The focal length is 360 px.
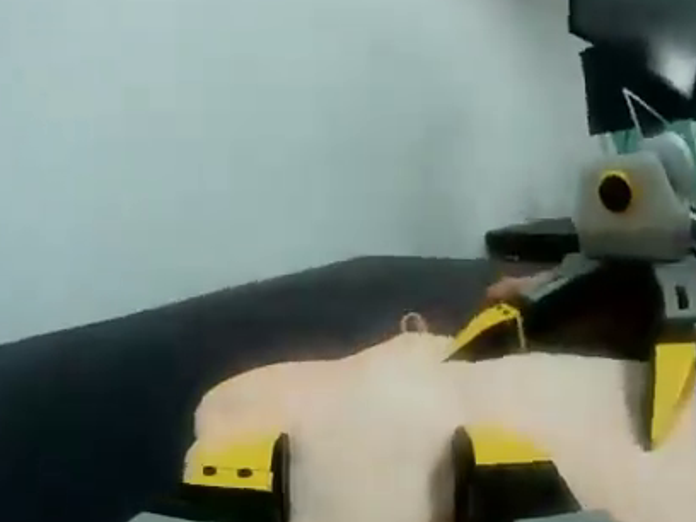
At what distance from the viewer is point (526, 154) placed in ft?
4.890

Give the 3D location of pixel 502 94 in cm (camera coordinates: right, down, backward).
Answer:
(63.0, -70.5, -129.6)

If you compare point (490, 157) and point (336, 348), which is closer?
point (336, 348)

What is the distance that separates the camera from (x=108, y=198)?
454 mm

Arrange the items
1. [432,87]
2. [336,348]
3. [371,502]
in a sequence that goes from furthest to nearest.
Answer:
[432,87] > [336,348] > [371,502]

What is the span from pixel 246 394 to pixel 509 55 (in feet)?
5.650

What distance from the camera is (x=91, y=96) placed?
40.5 centimetres

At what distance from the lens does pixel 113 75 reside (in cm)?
42.4

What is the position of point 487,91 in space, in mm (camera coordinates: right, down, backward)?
(524, -664, -1213)

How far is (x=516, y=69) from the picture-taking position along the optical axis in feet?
4.529

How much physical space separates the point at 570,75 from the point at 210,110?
2.248 meters

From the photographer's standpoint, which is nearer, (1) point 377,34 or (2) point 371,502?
(2) point 371,502

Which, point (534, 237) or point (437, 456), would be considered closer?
point (437, 456)

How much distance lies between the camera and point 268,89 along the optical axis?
64.3cm

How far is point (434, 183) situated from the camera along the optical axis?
1040 mm

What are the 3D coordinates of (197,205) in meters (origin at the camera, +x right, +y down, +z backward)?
(-0.255, -0.094, -0.568)

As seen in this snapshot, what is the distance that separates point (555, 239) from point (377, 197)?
2.373 feet

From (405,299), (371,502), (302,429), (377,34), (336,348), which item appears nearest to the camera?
(371,502)

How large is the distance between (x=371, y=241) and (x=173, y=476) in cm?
77.4

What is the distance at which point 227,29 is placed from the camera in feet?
1.826

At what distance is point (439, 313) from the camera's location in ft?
1.219

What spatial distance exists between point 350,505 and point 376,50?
0.973 meters

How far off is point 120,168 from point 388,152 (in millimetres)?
641
